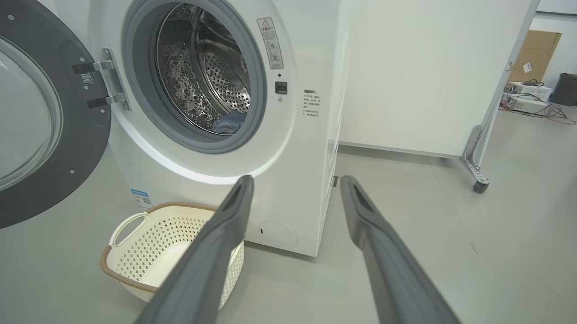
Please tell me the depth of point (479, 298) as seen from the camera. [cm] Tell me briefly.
Maybe 48.0 centimeters.

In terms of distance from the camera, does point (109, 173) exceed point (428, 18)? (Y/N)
Y

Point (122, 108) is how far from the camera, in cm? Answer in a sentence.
The camera is 48.2 centimeters from point (122, 108).

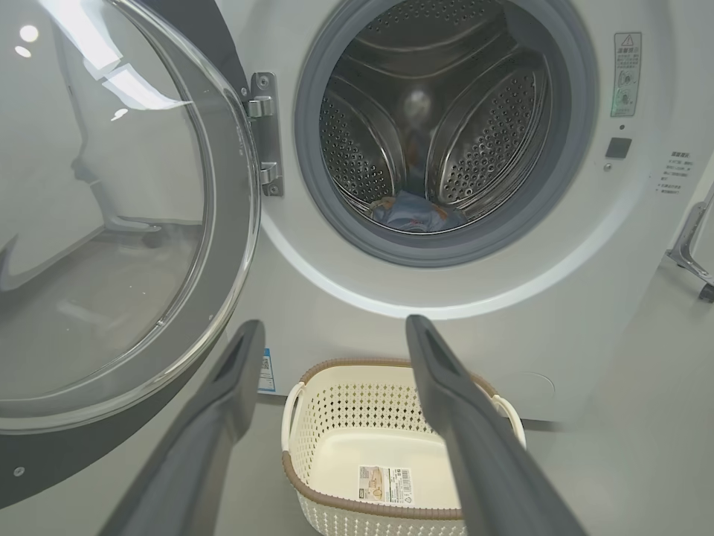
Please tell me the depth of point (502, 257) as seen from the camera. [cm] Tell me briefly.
Maybe 46.0 centimeters.

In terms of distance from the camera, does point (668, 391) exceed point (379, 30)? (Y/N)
Y

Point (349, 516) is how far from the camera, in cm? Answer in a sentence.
The camera is 35.6 centimeters from point (349, 516).

